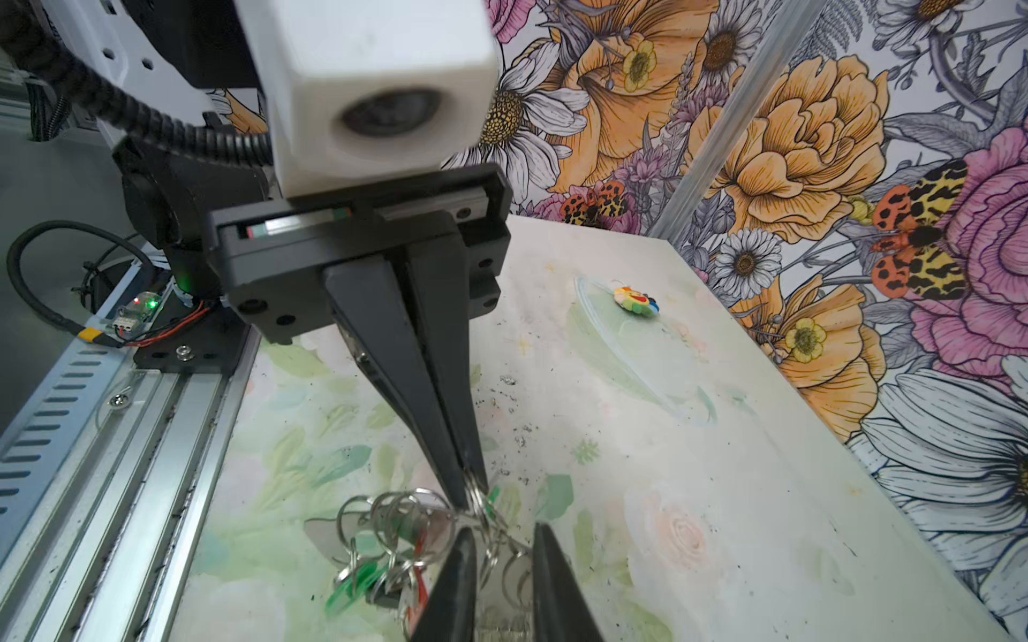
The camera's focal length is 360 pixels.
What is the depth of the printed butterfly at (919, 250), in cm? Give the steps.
Real span: about 13.8 cm
Edges: (919, 180), (919, 295)
Span in the image = 295 - 180 = 115 px
Distance = focal length * real span / span in the image = 360 * 13.8 / 115 = 43.2 cm
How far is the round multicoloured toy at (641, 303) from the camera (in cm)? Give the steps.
Real span: about 7.2 cm
Edges: (613, 292), (658, 311)
Span in the image = sqrt((658 - 613)^2 + (311 - 292)^2) = 49 px
Distance = focal length * real span / span in the image = 360 * 7.2 / 49 = 52.9 cm
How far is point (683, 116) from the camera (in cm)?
67.2
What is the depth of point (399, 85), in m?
0.053
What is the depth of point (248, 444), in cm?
28.2
